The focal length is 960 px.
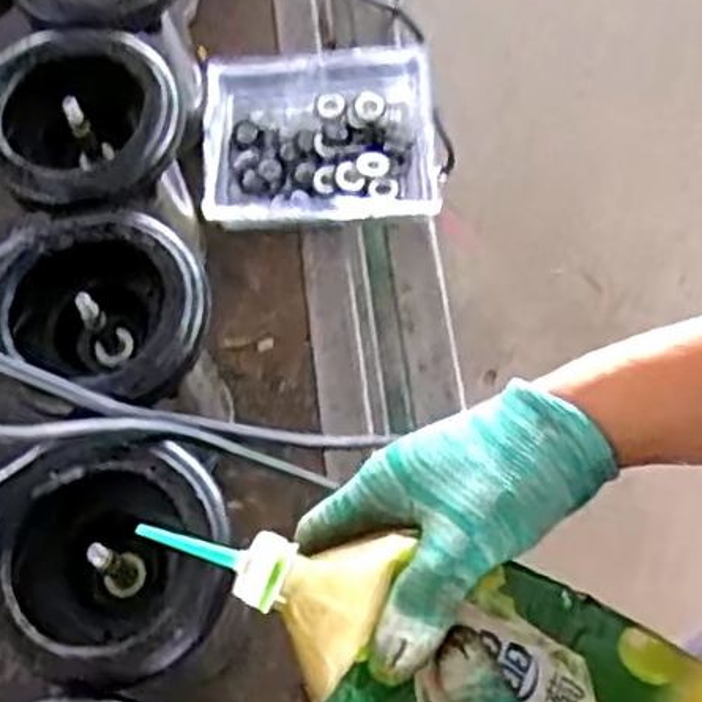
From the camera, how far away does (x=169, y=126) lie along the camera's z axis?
0.558 meters

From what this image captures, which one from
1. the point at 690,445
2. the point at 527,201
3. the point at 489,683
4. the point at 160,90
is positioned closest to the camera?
the point at 489,683

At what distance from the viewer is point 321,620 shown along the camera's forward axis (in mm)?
403

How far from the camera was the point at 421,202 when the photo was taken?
683 millimetres

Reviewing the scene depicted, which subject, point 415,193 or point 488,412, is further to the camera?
point 415,193

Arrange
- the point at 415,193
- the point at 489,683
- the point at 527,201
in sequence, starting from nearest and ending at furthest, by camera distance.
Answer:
the point at 489,683
the point at 415,193
the point at 527,201

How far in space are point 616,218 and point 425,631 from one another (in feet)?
4.818

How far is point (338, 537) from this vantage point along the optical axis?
429 mm

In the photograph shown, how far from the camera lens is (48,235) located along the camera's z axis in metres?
0.520

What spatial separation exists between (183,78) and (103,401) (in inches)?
12.88

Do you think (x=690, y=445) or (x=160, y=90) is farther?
(x=160, y=90)

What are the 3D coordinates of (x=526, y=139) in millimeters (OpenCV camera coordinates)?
(317, -383, 1721)

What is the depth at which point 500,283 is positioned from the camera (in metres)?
1.558

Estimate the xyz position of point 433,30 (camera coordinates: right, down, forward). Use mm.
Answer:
(150, -585, 1732)

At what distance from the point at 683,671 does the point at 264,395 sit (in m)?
0.350

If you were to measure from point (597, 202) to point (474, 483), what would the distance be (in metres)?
1.416

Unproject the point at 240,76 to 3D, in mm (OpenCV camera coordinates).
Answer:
(-86, -214, 738)

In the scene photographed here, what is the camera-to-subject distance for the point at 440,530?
39.1 centimetres

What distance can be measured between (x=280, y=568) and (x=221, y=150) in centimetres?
40.0

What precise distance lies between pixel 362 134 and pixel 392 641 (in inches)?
17.22

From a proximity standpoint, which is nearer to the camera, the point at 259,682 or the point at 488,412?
the point at 488,412

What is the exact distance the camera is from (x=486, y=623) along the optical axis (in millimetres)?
407

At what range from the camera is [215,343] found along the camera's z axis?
27.07 inches
